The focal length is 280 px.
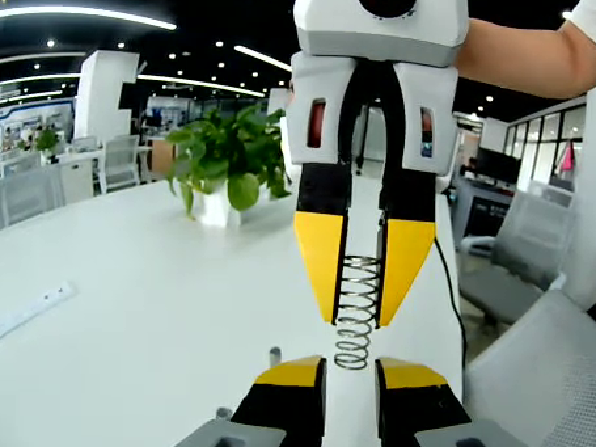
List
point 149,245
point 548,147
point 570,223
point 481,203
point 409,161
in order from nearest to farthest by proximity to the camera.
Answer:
point 409,161
point 149,245
point 570,223
point 481,203
point 548,147

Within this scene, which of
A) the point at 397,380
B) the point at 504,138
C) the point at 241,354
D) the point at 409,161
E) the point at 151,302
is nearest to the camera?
the point at 397,380

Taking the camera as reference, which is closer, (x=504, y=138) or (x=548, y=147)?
(x=548, y=147)

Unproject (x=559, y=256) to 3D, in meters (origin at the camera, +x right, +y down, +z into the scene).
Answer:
(1.442, 0.161, 1.023)

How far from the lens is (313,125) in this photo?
4.66 inches

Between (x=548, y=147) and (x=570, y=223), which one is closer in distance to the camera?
(x=570, y=223)

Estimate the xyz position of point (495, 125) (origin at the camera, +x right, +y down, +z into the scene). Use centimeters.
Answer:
(458.6, -247.9, 510.4)

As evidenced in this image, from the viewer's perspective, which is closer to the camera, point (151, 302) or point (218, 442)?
point (218, 442)

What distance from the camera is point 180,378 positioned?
0.828 ft

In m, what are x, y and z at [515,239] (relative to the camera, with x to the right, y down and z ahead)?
(1.230, 0.073, 1.230)

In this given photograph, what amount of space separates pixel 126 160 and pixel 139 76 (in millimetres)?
3714

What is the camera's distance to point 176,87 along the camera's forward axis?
5.519 meters

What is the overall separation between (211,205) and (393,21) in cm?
62.8

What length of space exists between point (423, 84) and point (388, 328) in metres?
0.346

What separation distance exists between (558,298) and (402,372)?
0.843 ft

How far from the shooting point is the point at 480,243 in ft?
4.083

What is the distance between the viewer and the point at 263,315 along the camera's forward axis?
38.0 cm

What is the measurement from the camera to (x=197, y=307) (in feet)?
1.240

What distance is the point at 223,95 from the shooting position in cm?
585.8

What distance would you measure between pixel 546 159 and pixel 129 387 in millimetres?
5682

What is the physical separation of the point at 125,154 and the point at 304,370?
3.235 m

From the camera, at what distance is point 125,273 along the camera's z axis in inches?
17.01

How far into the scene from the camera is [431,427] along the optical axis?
5.2 cm
